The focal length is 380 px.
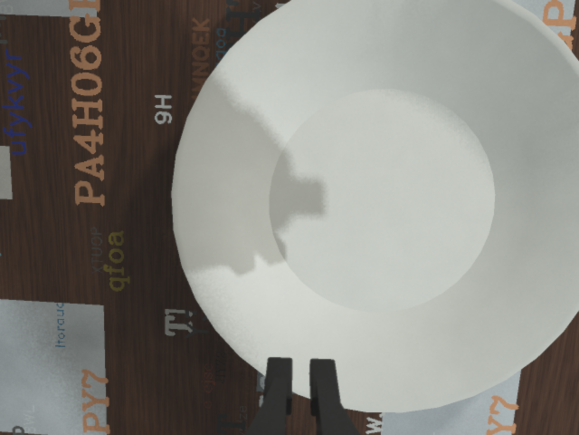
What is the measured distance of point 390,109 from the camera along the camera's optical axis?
7.02 inches

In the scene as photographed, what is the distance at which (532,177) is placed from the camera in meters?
0.175

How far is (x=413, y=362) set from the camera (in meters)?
0.185

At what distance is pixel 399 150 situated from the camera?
0.181 metres

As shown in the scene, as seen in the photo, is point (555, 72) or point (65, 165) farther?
point (65, 165)

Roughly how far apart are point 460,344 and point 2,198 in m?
0.238

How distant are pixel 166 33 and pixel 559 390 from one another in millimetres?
266

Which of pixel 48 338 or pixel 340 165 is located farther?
pixel 48 338

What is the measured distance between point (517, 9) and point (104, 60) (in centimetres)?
18.2

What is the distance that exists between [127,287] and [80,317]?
0.101 ft

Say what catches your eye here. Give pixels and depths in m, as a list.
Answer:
- plate (386, 196): 0.184 m

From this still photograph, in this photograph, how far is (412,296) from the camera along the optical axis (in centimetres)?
19.1

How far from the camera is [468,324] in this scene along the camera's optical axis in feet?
0.605

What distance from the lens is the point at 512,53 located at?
0.524 feet

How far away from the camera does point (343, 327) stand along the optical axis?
0.190m

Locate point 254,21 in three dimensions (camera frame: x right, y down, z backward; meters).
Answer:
(-0.016, -0.091, -0.178)

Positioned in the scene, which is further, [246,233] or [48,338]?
[48,338]

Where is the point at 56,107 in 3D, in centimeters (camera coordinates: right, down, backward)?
(-11.4, -5.4, -18.7)
